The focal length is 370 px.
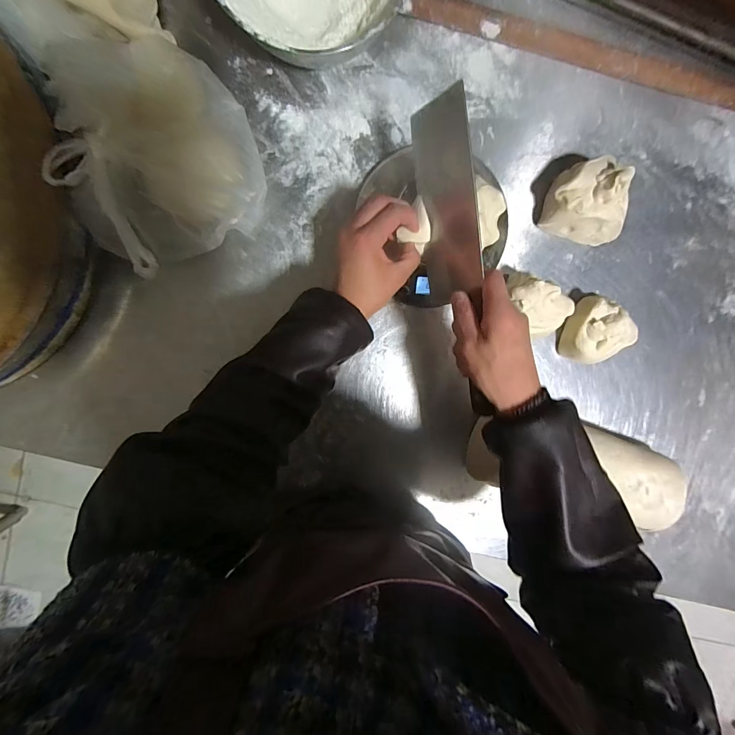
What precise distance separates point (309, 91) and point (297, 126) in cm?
4.1

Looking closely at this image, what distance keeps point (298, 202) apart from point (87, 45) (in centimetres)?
23.2

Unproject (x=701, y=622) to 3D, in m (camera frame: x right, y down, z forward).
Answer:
(1.485, 1.135, 1.668)

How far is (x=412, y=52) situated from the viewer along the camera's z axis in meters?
0.447

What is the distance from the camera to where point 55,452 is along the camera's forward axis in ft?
1.581

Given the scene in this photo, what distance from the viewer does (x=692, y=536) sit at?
591mm

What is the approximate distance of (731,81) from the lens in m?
0.460

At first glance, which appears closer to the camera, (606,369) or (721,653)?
(606,369)

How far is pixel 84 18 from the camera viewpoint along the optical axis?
0.375 m

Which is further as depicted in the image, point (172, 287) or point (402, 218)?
point (172, 287)

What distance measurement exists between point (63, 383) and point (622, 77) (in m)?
0.792

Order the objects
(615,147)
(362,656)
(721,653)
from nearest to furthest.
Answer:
(362,656) → (615,147) → (721,653)

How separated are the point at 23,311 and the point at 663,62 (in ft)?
2.493

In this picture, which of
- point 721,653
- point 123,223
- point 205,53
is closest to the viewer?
point 123,223

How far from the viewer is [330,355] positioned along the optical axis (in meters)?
0.369

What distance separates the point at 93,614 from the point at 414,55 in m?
0.592

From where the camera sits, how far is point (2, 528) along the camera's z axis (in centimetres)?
127.0

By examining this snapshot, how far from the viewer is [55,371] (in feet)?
1.559

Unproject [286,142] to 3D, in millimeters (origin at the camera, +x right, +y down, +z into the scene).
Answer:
(-98, -272, 454)

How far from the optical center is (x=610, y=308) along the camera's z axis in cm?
47.4

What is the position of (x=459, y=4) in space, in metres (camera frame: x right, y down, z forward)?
(0.104, -0.408, 0.422)

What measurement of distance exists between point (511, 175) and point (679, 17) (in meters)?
0.240

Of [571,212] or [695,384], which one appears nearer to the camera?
[571,212]
